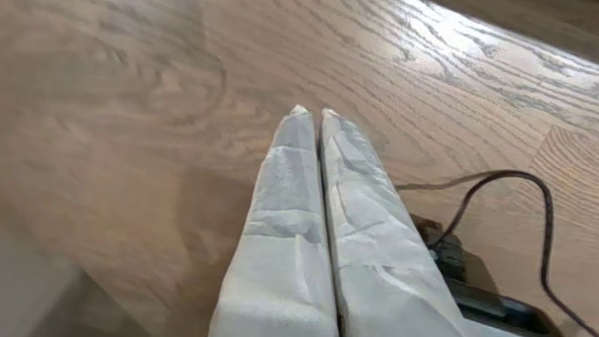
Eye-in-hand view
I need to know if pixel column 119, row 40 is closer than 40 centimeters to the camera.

no

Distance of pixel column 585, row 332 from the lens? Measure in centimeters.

86.9 centimeters

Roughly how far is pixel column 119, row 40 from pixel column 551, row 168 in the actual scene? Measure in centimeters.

65.6 centimeters

